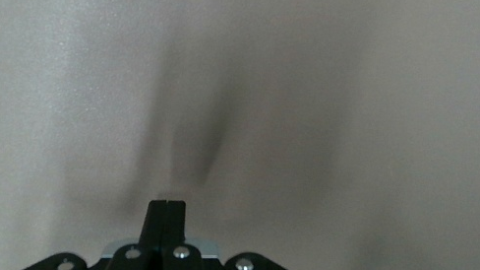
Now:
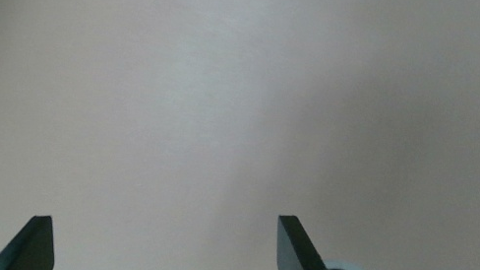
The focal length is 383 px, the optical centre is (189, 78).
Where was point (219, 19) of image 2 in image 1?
[15, 92]
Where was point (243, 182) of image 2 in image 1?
out of view
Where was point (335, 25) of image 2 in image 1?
[302, 72]
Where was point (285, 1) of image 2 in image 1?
[177, 28]
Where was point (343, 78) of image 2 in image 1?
[333, 192]
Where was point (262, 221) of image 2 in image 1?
out of view
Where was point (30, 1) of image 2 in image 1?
out of view
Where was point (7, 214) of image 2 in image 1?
out of view
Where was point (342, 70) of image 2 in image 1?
[329, 175]
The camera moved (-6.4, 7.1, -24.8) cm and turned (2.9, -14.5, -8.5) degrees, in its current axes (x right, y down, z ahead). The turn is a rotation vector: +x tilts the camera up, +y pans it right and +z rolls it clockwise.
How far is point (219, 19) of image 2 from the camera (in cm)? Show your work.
Same point in image 1: (15, 92)
Lens distortion: small
With the camera's turn undone = (15, 92) rotated by (-2.9, 14.5, 8.5) degrees = (120, 93)
Disparity in x = 120 − 219 = -99 px
Pixels from centre = 120 − 189 = -69 px
Depth = (focal length × move right − pixels from centre × move ahead) / disparity = (383 × (-6.4) − (-69) × (-24.8)) / (-99) = (-2451.2 − 1711.2) / (-99) = -4162.4 / (-99) = 42.0 cm
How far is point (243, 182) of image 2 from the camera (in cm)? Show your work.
Same point in image 1: out of view, so can't triangulate
Estimated depth ≈ 41.3 cm
